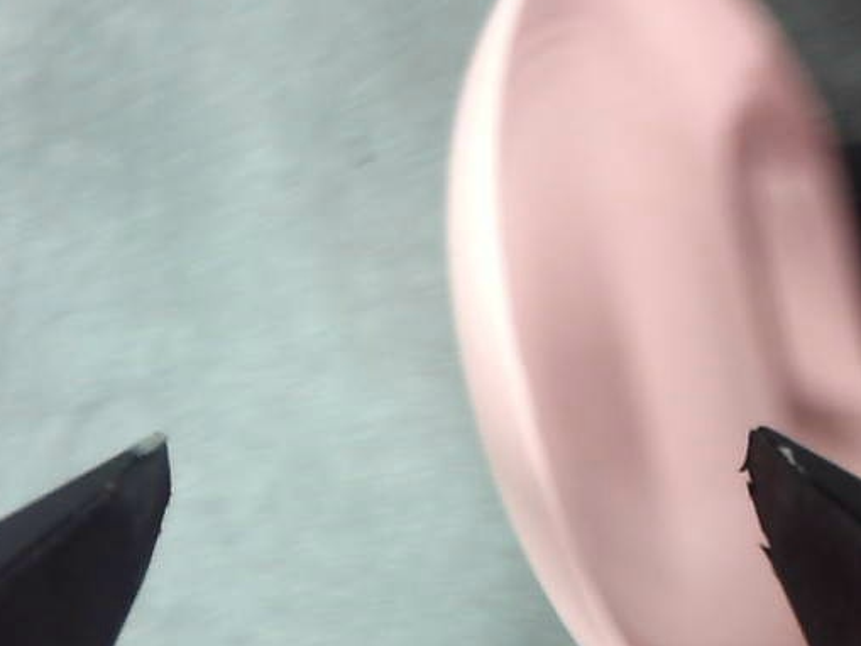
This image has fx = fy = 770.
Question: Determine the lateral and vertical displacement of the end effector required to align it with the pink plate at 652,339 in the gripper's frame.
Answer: It's 0.054 meters right and 0.025 meters down in the gripper's frame.

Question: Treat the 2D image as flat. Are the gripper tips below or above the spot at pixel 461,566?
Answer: The gripper tips appear above the spot at pixel 461,566 in the 2D image.

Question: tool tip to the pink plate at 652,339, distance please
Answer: It measures 0.112 meters.

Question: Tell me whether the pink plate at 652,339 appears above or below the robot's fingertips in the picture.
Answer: The pink plate at 652,339 appears above the robot's fingertips in the picture.

